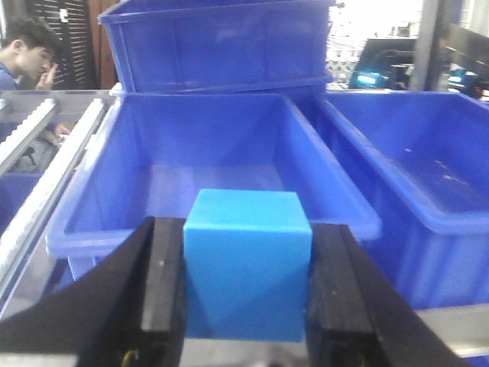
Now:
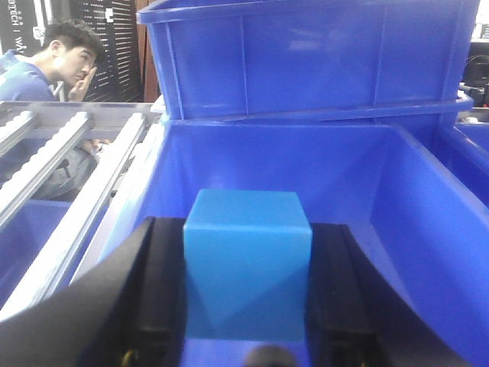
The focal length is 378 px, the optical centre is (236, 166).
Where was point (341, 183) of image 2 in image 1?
[251, 136]
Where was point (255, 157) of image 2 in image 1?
[189, 119]
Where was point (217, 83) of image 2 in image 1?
[158, 66]
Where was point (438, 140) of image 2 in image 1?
[312, 102]
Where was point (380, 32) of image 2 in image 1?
[267, 29]
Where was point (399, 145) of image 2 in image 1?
[283, 105]
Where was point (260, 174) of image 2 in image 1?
[193, 132]
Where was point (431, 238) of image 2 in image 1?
[296, 158]
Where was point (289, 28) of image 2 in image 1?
[205, 27]
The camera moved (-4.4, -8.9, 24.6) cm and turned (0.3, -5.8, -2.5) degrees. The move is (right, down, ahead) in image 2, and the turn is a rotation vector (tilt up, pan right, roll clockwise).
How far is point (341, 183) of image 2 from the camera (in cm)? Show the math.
In image 1: (251, 136)
Lens distortion: small
Corrected for the turn = (251, 136) rotated by (-0.3, 5.8, 2.5) degrees = (291, 139)
Disparity in x = 291 - 341 = -50 px
Pixels from centre = 291 - 236 = 55 px
Depth = (focal length * move right - pixels from centre * move ahead) / disparity = (378 * (-4.4) - 55 * 24.6) / (-50) = (-1663.2 - 1353) / (-50) = -3016.2 / (-50) = 60.3 cm
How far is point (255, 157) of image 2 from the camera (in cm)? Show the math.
In image 1: (189, 119)
Lens distortion: small
Corrected for the turn = (189, 119) rotated by (-0.3, 5.8, 2.5) degrees = (230, 120)
Disparity in y = 120 - 157 = -37 px
Pixels from centre = 120 - 166 = -46 px
Depth = (focal length * move down - pixels from centre * move ahead) / disparity = (378 * (-8.9) - (-46) * 24.6) / (-37) = (-3364.2 - (-1131.6)) / (-37) = -2232.6 / (-37) = 60.3 cm
